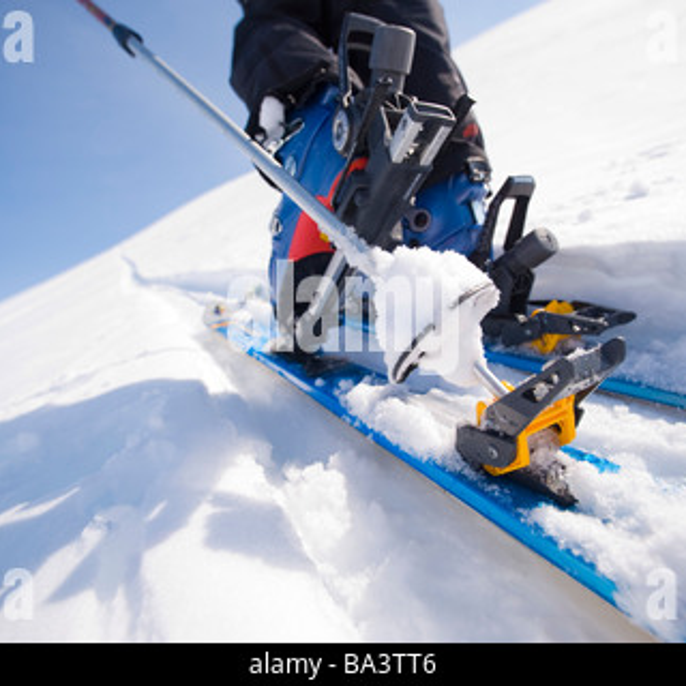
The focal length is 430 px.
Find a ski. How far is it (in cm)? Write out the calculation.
Pixel: (446, 476)
Opposite edges: (211, 309), (614, 584)
Span in pixels = sqrt((614 - 211)**2 + (584 - 309)**2) = 488 px
True span ~ 48.0 cm
Depth = focal length * true span / span in pixels = 430 * 48.0 / 488 = 42.3 cm
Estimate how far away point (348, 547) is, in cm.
41.7
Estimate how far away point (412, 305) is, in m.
0.367
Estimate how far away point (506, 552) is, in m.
0.403
